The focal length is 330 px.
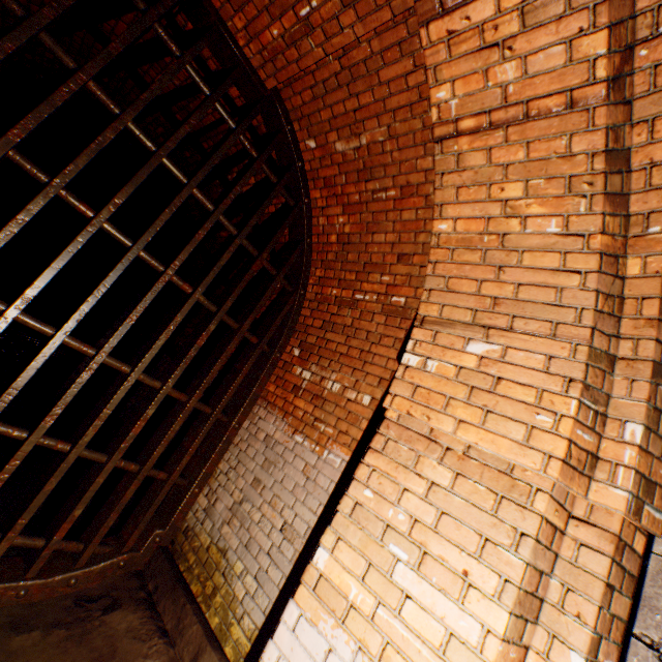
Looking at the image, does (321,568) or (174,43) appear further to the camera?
(174,43)

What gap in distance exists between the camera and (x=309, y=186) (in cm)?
359

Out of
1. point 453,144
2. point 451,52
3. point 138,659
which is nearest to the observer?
point 451,52

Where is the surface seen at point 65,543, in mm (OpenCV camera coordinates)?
(-2187, 1752, 2729)

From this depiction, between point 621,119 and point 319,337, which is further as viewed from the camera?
point 319,337

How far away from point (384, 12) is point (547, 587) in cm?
323

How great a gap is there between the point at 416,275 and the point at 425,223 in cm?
43

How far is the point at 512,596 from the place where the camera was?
127 cm

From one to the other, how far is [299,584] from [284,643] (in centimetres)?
23

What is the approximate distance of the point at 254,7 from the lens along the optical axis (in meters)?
2.49

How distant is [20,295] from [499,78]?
123 inches

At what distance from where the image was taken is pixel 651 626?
1.51m

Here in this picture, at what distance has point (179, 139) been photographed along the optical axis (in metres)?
2.69

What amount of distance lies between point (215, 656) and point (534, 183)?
3530 mm

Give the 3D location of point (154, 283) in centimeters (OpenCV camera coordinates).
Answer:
(-149, -40, 279)

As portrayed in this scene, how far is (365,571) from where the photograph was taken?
1565mm

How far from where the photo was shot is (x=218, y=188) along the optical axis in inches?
194

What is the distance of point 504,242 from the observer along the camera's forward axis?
5.62ft

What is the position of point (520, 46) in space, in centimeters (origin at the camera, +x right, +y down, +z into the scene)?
(80, -120, 140)

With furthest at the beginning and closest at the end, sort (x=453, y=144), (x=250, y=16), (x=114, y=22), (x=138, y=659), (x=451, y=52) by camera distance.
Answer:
(x=114, y=22) > (x=250, y=16) > (x=138, y=659) > (x=453, y=144) > (x=451, y=52)

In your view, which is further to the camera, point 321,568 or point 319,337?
point 319,337

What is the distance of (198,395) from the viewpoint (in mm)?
3205

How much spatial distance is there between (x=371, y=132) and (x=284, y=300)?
6.18ft
